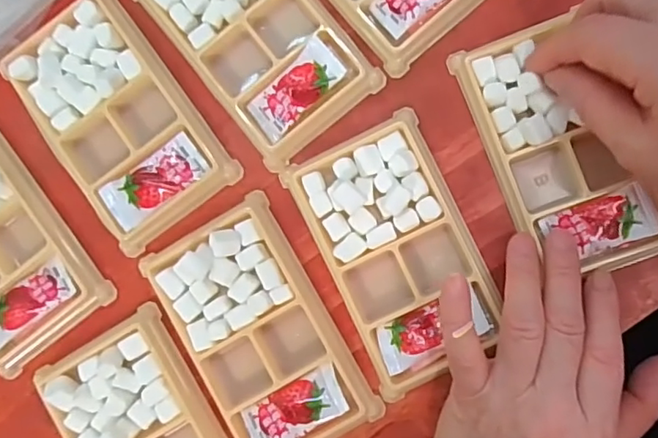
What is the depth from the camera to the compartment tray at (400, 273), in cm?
30.0
